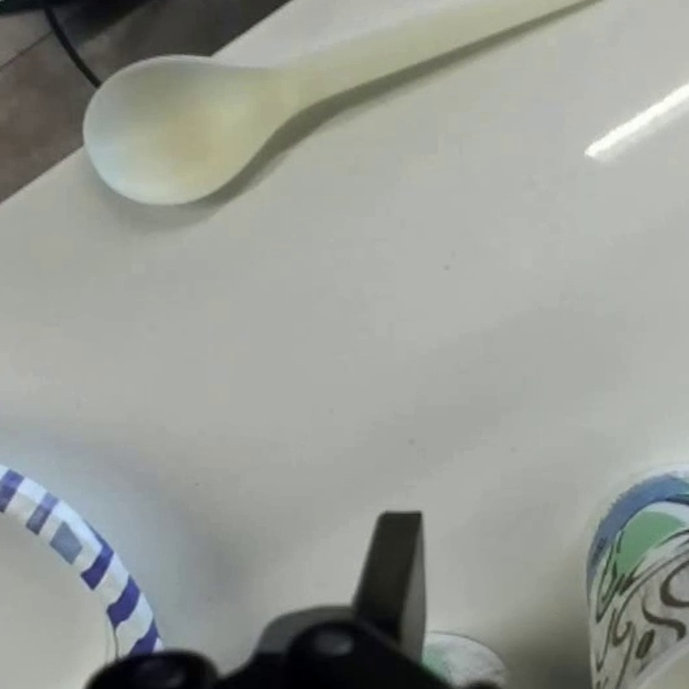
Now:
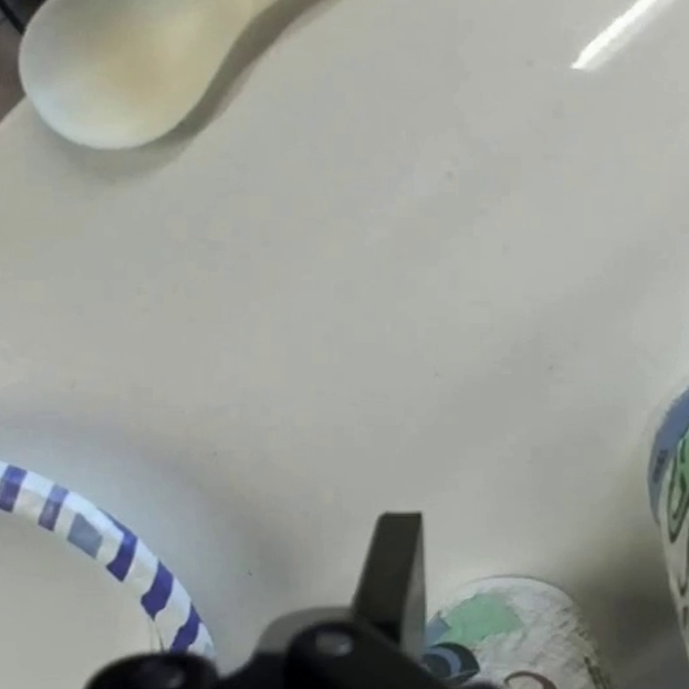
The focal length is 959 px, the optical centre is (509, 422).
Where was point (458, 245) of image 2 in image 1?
[445, 329]
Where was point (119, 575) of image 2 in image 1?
[91, 584]
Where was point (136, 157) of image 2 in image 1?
[172, 213]
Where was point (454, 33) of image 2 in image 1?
[468, 148]
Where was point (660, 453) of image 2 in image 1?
[600, 541]
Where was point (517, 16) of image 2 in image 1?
[525, 142]
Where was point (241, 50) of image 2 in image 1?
[280, 135]
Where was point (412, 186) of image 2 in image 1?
[412, 273]
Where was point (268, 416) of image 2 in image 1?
[250, 457]
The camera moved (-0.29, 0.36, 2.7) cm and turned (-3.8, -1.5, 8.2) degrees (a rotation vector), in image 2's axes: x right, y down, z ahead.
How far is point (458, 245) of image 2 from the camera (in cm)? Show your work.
In image 1: (445, 329)
Lens distortion: small
Corrected for the turn = (445, 329) rotated by (3.8, 1.5, -8.2) degrees = (452, 273)
Parallax in y = 273 - 245 = 28 px
Pixels from centre = 273 - 422 = -149 px
Depth = (focal length × move down - pixels from centre × move ahead) / parallax = (959 × 0.36 - (-149) × 2.7) / 28 = (345.24 - (-402.3)) / 28 = 747.54 / 28 = 26.7 cm
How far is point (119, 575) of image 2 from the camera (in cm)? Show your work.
In image 1: (91, 584)
Lens distortion: small
Corrected for the turn = (91, 584) rotated by (3.8, 1.5, -8.2) degrees = (147, 573)
Parallax in x = 147 - 119 = 28 px
Pixels from centre = 147 - 509 = -362 px
Depth = (focal length × move right - pixels from centre × move ahead) / parallax = (959 × (-0.29) - (-362) × 2.7) / 28 = (-278.11 - (-977.4)) / 28 = 699.29 / 28 = 25.0 cm
